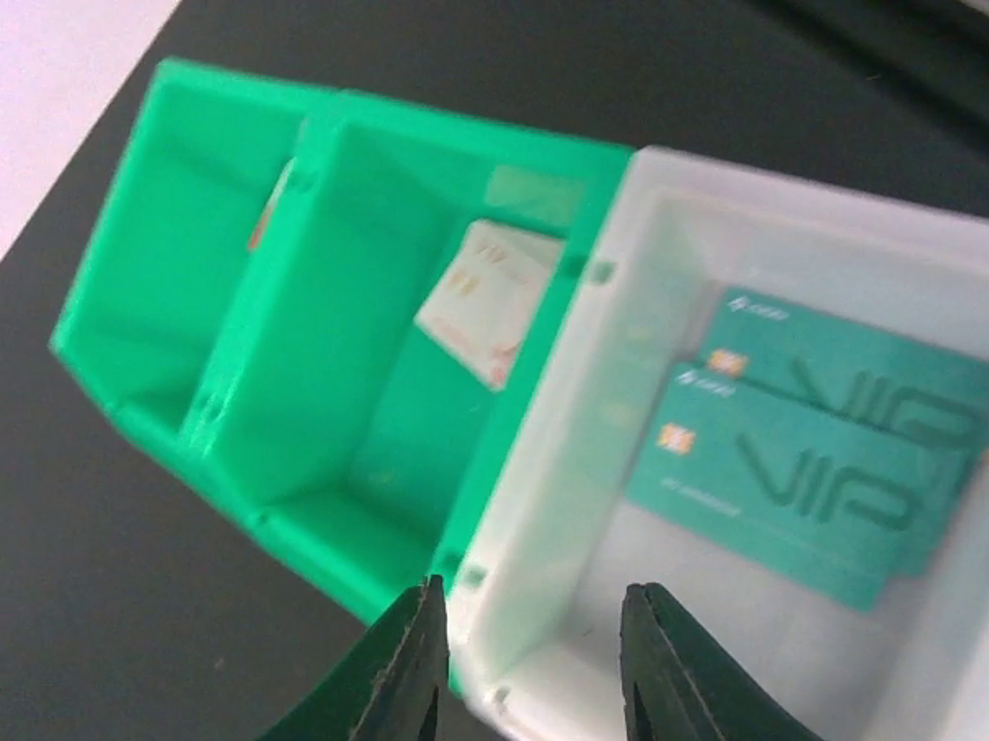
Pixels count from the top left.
Prompt: How far am I from the teal-green credit card located at (821, 496), measured at the fingertips in m?
Response: 0.143 meters.

Prompt: In gripper-forward terms, how far away is the white card located at (480, 309) from the tips in m?
Response: 0.191 meters.

Prompt: Which way must you shift to be aligned with the white card located at (480, 309): left or right?
Response: Left.

